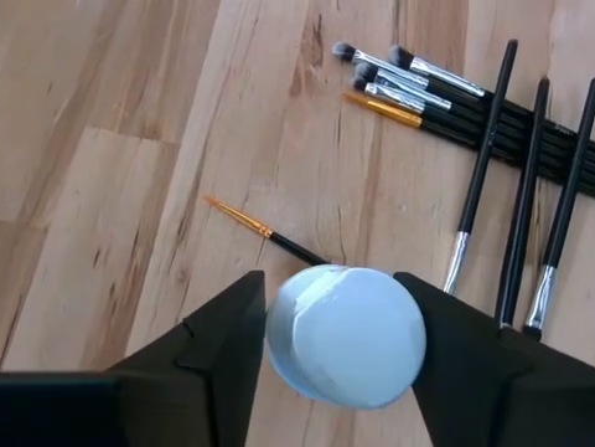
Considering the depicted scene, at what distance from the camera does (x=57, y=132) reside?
0.177 metres

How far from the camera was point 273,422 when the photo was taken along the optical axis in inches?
6.40

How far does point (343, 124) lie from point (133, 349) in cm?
13.9

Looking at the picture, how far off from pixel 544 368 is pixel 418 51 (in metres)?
0.193

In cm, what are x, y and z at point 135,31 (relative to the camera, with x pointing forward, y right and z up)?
(19.4, -7.9, 9.3)

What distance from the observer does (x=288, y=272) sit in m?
0.177

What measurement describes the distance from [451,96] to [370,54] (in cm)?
4.7

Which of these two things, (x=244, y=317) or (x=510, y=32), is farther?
(x=510, y=32)

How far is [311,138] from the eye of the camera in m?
0.194

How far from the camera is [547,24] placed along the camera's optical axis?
23.0 centimetres

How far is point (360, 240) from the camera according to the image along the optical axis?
18.5 centimetres

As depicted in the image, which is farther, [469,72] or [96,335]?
[469,72]

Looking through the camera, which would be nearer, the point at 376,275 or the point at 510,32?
the point at 376,275

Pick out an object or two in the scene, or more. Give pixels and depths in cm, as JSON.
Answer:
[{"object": "white-capped bottle", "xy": [345, 335], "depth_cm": 7.9}]

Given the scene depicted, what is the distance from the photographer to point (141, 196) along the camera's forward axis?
0.577 ft

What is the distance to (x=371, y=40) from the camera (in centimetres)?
21.1

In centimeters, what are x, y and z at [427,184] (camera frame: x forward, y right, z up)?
(19.6, 6.3, 1.9)

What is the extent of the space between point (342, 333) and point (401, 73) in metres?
0.162
